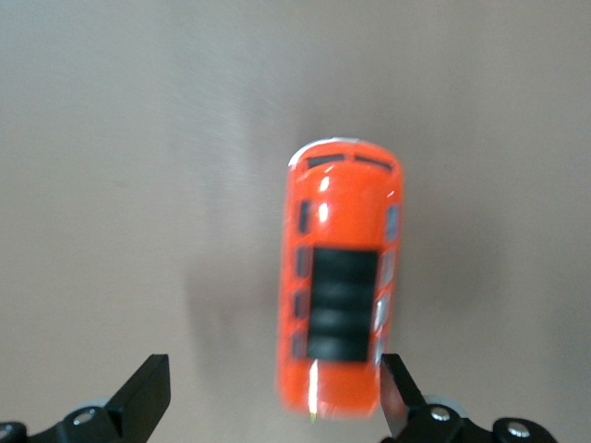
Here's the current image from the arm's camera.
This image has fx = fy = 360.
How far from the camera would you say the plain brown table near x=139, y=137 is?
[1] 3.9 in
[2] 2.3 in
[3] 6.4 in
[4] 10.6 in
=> [3]
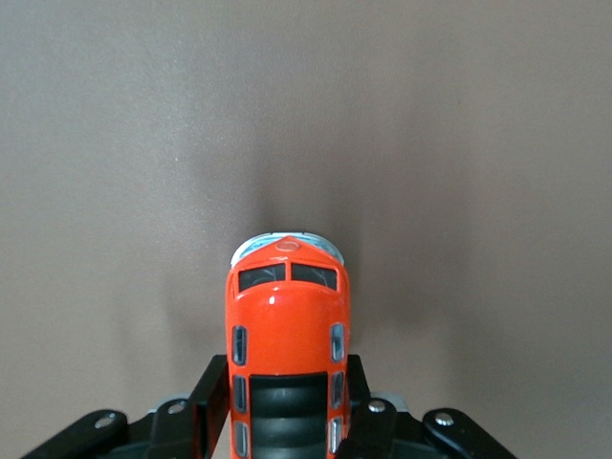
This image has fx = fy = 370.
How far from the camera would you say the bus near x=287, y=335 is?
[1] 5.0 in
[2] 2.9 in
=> [1]
